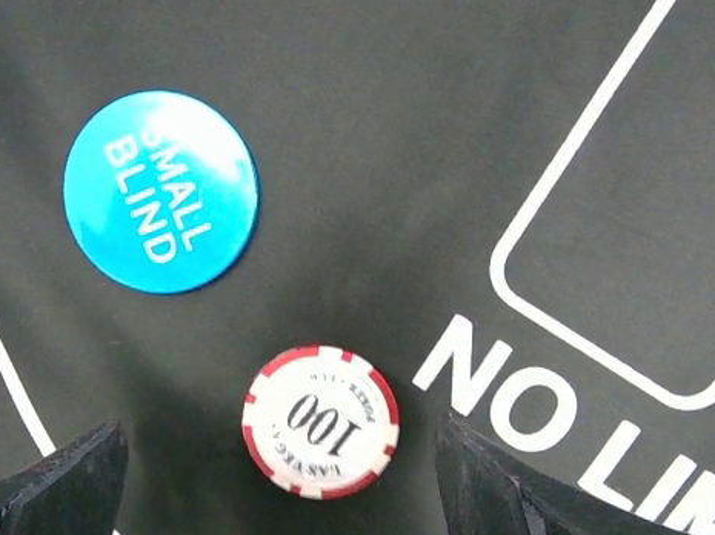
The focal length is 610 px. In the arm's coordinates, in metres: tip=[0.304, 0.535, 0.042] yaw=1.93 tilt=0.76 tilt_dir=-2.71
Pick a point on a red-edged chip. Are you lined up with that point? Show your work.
Red-edged chip: pixel (319, 414)
Spot straight below the gripper: (282, 428)
Gap right in the picture: about 0.010 m
Gap up in the picture: about 0.004 m
Picture right, in the arm's axes = (cos(yaw), sin(yaw)) = (cos(1.93), sin(1.93)) = (-0.352, 0.936)
Picture up, in the arm's axes = (-sin(yaw), cos(yaw)) = (-0.936, -0.352)
Move = gap right * picture right + gap up * picture up = 0.010 * (-0.352, 0.936) + 0.004 * (-0.936, -0.352) = (-0.007, 0.008) m
Target = tip + move = (0.304, 0.535) + (-0.007, 0.008) = (0.297, 0.543) m
Distance to move = sqrt((-0.007)^2 + 0.008^2) = 0.011 m
Lined up (within 0.02 m)? 0.011 < 0.02, so yes
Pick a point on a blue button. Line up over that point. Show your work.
Blue button: pixel (162, 182)
Spot straight below the gripper: (282, 428)
Gap right in the picture: about -0.030 m
Gap up in the picture: about 0.063 m
Picture right, in the arm's axes = (cos(yaw), sin(yaw)) = (cos(1.93), sin(1.93)) = (-0.352, 0.936)
Picture up, in the arm's axes = (-sin(yaw), cos(yaw)) = (-0.936, -0.352)
Move = gap right * picture right + gap up * picture up = -0.030 * (-0.352, 0.936) + 0.063 * (-0.936, -0.352) = (-0.048, -0.050) m
Target = tip + move = (0.304, 0.535) + (-0.048, -0.050) = (0.256, 0.485) m
Distance to move = sqrt((-0.048)^2 + (-0.050)^2) = 0.069 m
Lined up before moving (within 0.02 m)? 0.069 >= 0.02, so no
